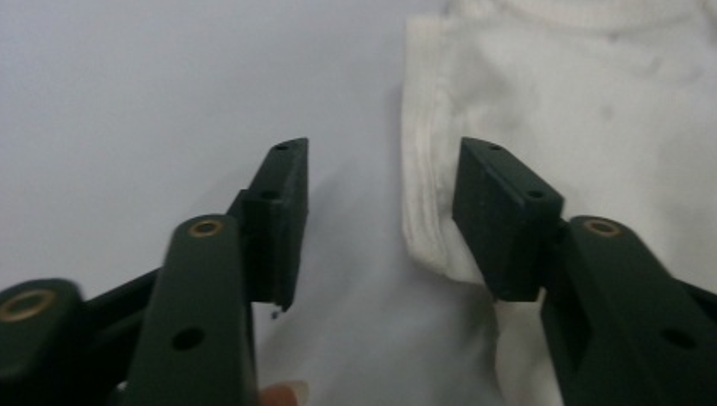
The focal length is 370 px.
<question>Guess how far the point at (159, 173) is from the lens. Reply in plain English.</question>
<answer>From where the picture was taken, the point at (159, 173) is about 126 millimeters away.</answer>
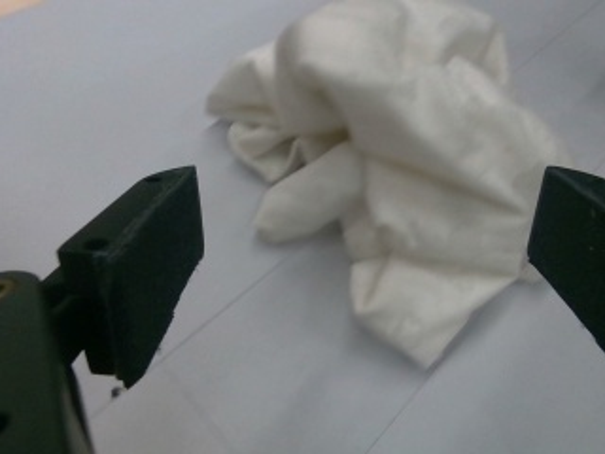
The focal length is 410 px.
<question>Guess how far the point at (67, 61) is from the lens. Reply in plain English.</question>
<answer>From where the picture was taken, the point at (67, 61) is about 301 millimeters away.</answer>
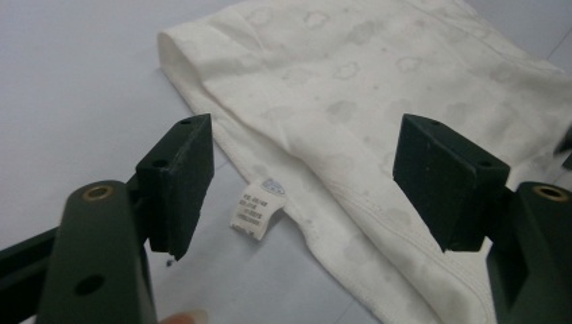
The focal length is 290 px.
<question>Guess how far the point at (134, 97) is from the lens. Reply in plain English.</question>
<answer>From where the picture was taken, the point at (134, 97) is about 158 millimeters away.</answer>
